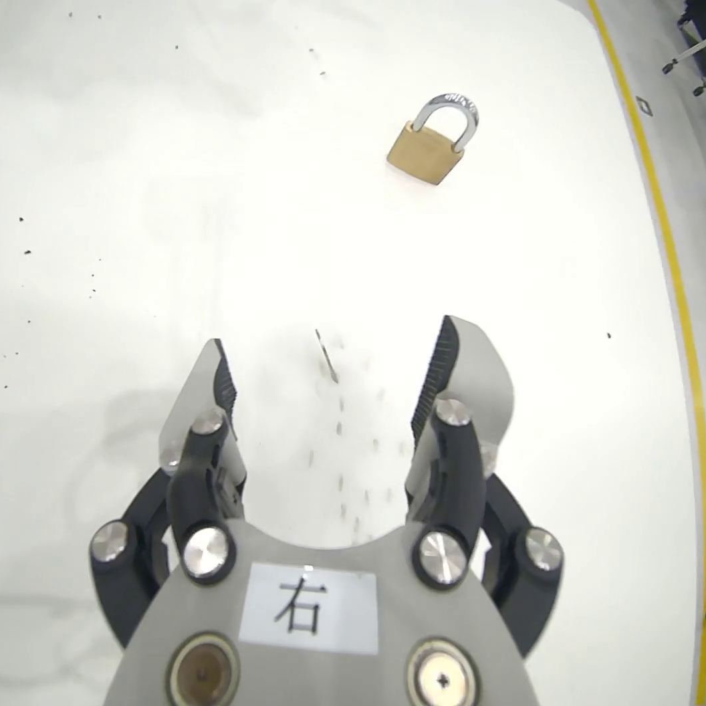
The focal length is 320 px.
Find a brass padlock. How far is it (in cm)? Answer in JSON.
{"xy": [423, 153], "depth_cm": 21.5}
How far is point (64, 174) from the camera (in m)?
0.185
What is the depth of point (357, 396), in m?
0.191
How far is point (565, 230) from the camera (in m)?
0.258
